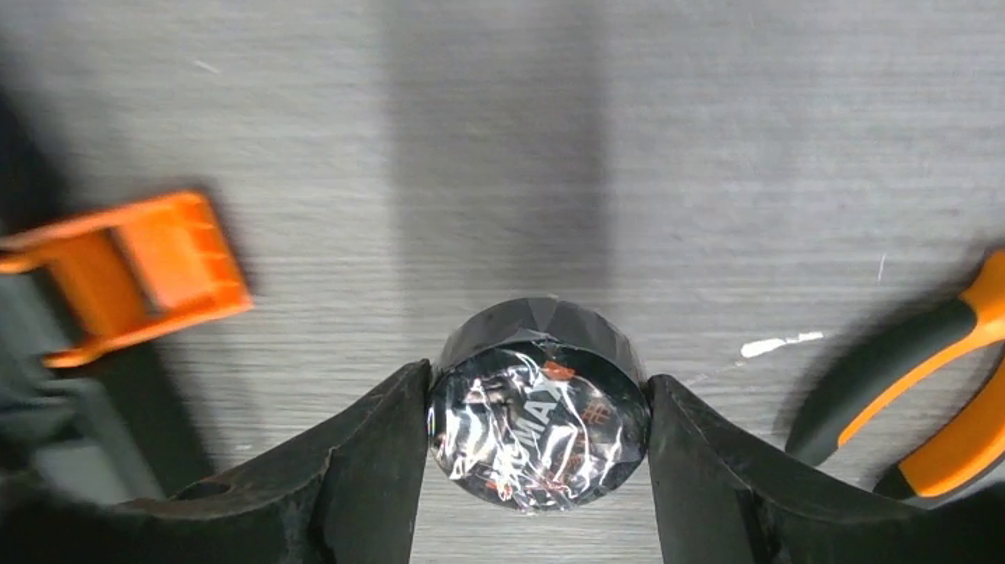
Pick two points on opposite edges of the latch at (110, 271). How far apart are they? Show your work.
True span: about 3.8 cm
Edge pixels: (91, 213), (135, 344)
Apparent span = sqrt((135 - 91)^2 + (344 - 213)^2) = 138 px
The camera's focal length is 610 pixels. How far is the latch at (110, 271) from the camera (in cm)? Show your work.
Depth = focal length * true span / apparent span = 610 * 3.8 / 138 = 16.8 cm
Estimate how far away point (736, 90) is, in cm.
15.8
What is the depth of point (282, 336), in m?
0.193
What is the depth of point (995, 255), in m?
0.173
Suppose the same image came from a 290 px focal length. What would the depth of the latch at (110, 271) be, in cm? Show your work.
Depth = focal length * true span / apparent span = 290 * 3.8 / 138 = 8.0 cm
